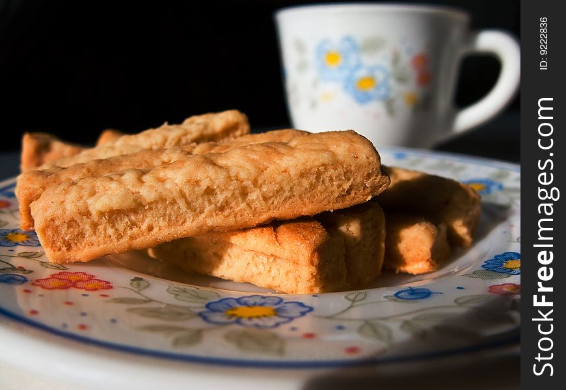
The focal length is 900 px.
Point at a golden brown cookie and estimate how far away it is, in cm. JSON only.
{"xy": [205, 195], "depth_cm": 23.0}
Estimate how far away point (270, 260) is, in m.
0.236
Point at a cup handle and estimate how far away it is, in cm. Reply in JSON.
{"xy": [501, 84], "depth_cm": 37.8}
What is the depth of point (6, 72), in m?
0.510
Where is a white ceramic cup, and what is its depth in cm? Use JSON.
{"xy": [388, 70], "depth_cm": 36.6}
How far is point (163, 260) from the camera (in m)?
0.255
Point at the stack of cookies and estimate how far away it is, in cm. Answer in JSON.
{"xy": [244, 205], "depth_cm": 23.1}
